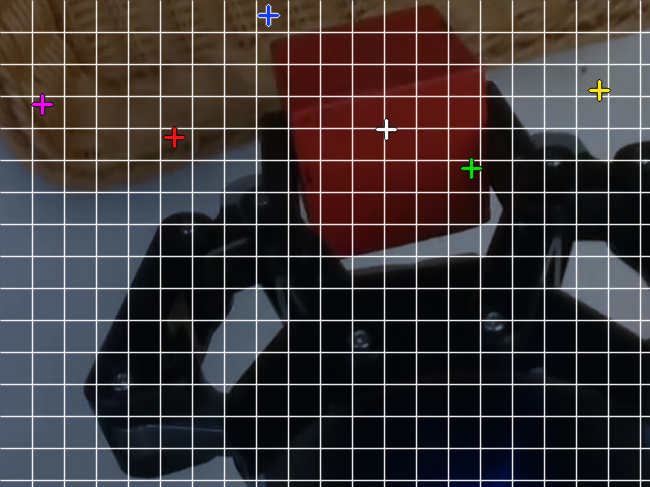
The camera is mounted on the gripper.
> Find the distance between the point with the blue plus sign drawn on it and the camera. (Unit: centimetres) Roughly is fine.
~39 centimetres
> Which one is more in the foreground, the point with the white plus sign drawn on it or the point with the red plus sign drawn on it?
the point with the white plus sign drawn on it
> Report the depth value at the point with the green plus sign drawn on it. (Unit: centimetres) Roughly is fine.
~22 centimetres
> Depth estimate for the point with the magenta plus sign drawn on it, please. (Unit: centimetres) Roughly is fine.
~35 centimetres
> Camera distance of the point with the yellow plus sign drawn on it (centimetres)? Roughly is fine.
~45 centimetres
